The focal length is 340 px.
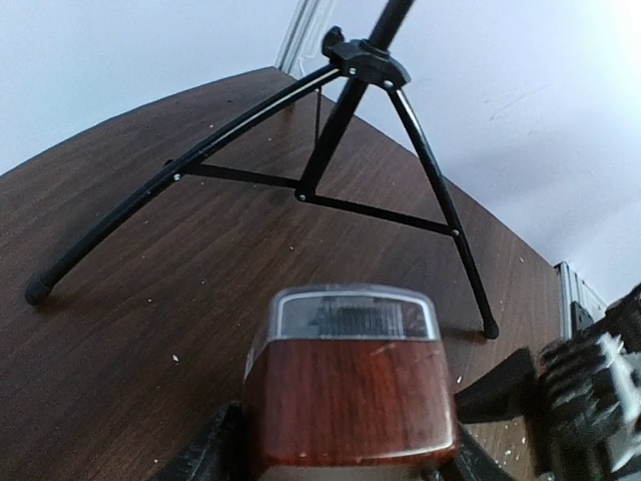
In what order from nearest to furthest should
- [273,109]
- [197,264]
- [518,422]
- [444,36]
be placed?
[273,109] < [197,264] < [518,422] < [444,36]

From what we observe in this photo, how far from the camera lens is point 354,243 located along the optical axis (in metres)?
0.38

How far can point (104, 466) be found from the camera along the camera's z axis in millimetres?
158

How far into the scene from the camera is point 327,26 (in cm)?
56.6

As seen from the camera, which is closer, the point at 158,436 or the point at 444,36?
the point at 158,436

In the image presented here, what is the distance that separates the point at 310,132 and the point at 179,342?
366 mm

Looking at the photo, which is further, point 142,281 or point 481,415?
point 142,281

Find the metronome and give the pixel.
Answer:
(346,396)

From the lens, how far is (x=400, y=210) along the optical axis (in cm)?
45.3

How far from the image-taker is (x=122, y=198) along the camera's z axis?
11.39 inches

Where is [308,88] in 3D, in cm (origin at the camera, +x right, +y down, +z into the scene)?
(-1.5, -11.7, 22.4)

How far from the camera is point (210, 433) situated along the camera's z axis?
0.07 metres

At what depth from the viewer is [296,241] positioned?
347 millimetres

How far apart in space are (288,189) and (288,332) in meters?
0.34

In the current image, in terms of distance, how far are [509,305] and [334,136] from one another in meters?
0.34

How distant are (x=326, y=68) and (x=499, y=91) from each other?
0.43 metres

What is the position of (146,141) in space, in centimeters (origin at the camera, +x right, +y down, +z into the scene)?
(-21.9, -13.0, 34.8)

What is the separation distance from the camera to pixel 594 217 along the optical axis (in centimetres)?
52.1
